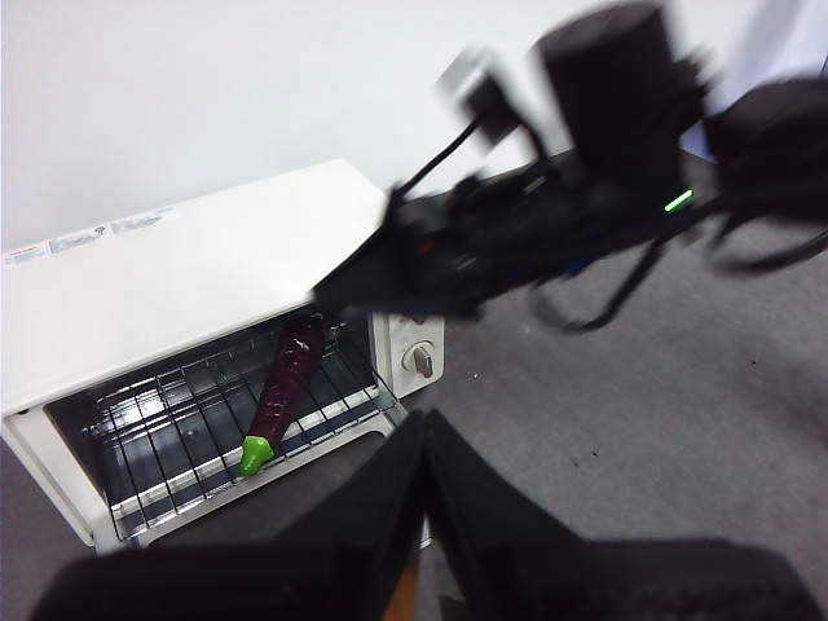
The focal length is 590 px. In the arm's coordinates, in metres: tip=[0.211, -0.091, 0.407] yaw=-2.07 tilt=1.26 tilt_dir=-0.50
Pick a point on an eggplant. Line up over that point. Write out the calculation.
Eggplant: pixel (300, 343)
Spot straight below the gripper: below the image
Offset right in the image: about -0.122 m
Offset up in the image: about 0.334 m
Image right, in the arm's axes = (cos(yaw), sin(yaw)) = (cos(-2.07), sin(-2.07)) = (-0.479, -0.878)
Image up, in the arm's axes = (-sin(yaw), cos(yaw)) = (0.878, -0.479)
Move = offset right * image right + offset up * image up = -0.122 * (-0.479, -0.878) + 0.334 * (0.878, -0.479) = (0.352, -0.053) m
Goal = tip + move = (0.211, -0.091) + (0.352, -0.053) = (0.563, -0.144) m
Length of the move = sqrt(0.352^2 + (-0.053)^2) = 0.356 m
Already lined up (within 0.02 m)? 0.356 >= 0.02, so no
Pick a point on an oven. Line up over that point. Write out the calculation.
Oven: pixel (145, 320)
Spot straight below the gripper: below the image
Offset right in the image: about -0.217 m
Offset up in the image: about 0.272 m
Image right, in the arm's axes = (cos(yaw), sin(yaw)) = (cos(-2.07), sin(-2.07)) = (-0.479, -0.878)
Image up, in the arm's axes = (-sin(yaw), cos(yaw)) = (0.878, -0.479)
Move = offset right * image right + offset up * image up = -0.217 * (-0.479, -0.878) + 0.272 * (0.878, -0.479) = (0.343, 0.060) m
Goal = tip + move = (0.211, -0.091) + (0.343, 0.060) = (0.554, -0.031) m
Length of the move = sqrt(0.343^2 + 0.060^2) = 0.348 m
Already lined up (within 0.02 m)? 0.348 >= 0.02, so no
